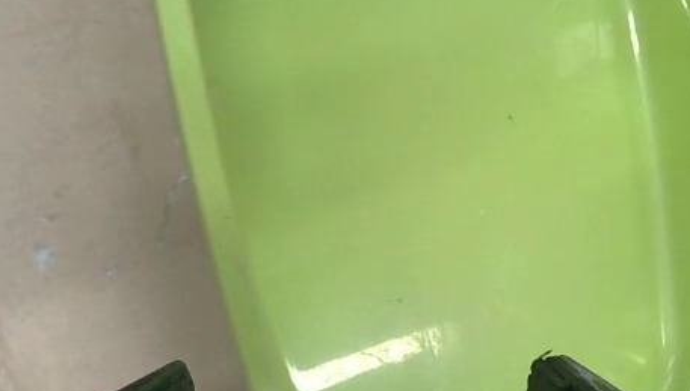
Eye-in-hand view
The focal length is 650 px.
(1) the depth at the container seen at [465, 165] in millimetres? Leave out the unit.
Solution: 305
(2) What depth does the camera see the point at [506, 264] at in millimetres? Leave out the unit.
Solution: 315
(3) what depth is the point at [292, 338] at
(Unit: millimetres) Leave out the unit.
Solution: 270
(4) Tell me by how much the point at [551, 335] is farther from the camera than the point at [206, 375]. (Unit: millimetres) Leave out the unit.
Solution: 70
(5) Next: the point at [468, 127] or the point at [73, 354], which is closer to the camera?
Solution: point at [73, 354]
